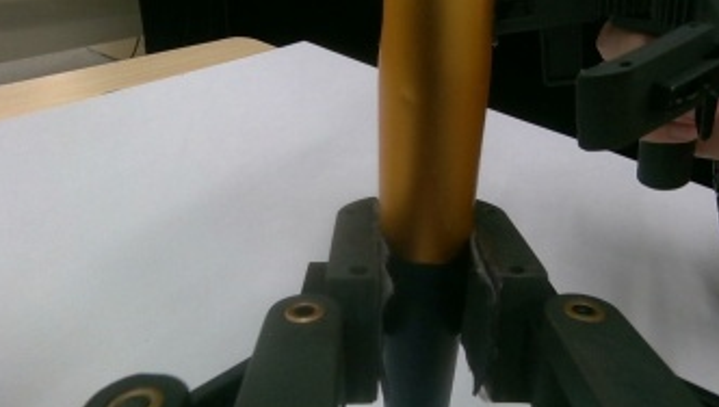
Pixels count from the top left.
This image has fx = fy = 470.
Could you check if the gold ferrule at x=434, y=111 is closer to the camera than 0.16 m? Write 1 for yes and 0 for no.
1
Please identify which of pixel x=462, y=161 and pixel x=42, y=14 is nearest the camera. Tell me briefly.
The nearer to the camera, of pixel x=462, y=161 and pixel x=42, y=14, is pixel x=462, y=161.
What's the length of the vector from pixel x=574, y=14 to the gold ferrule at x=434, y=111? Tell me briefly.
Going straight from pixel x=574, y=14 to the gold ferrule at x=434, y=111 covers 0.160 m.
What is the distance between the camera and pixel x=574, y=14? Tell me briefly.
In this image, the depth of pixel x=574, y=14 is roughly 0.191 m.
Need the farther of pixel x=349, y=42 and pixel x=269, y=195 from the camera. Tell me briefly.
Between pixel x=349, y=42 and pixel x=269, y=195, the more distant from the lens is pixel x=349, y=42.
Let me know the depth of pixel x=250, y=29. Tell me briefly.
Relative to the camera, pixel x=250, y=29 sits at a depth of 1.373 m.
